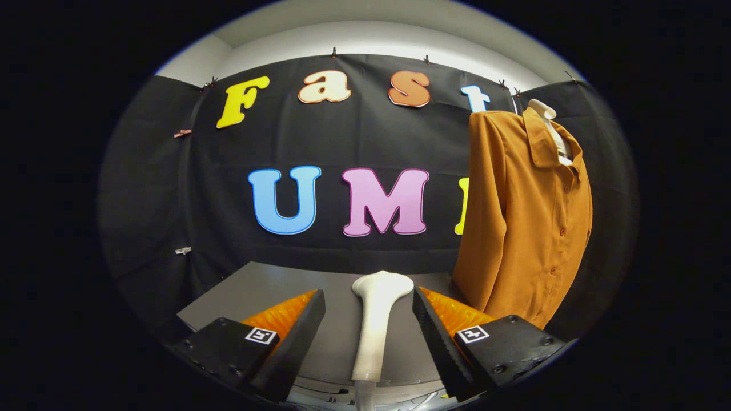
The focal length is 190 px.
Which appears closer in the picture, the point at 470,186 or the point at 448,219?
the point at 470,186

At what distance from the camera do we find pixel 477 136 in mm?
256

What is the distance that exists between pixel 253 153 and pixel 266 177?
155 mm

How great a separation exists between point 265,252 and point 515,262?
93.4cm

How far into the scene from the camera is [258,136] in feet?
2.198

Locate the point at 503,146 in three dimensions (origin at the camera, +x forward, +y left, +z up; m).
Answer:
(0.229, -0.221, 0.125)

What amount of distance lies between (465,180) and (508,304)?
705 millimetres

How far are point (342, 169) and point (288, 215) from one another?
325 millimetres

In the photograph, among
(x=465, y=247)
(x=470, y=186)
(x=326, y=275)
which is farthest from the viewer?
(x=326, y=275)

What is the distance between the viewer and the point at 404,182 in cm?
77.0

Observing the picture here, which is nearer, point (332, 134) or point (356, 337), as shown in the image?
point (356, 337)

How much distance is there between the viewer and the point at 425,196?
0.789m

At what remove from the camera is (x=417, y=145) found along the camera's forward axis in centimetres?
75.9

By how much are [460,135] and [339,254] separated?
0.878 m

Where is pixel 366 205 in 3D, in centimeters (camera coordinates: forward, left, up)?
(77.9, 0.9, 3.8)

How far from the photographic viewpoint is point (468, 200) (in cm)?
30.2

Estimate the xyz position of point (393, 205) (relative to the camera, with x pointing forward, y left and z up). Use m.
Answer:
(0.783, -0.101, 0.038)

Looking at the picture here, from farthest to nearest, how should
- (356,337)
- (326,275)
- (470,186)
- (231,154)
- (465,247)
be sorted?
(231,154)
(326,275)
(465,247)
(470,186)
(356,337)

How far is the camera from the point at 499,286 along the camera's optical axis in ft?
0.800

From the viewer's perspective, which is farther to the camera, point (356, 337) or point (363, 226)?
point (363, 226)

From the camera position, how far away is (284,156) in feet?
2.339

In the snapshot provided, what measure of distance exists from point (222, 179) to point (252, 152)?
218 mm

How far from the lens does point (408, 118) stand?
0.736 m
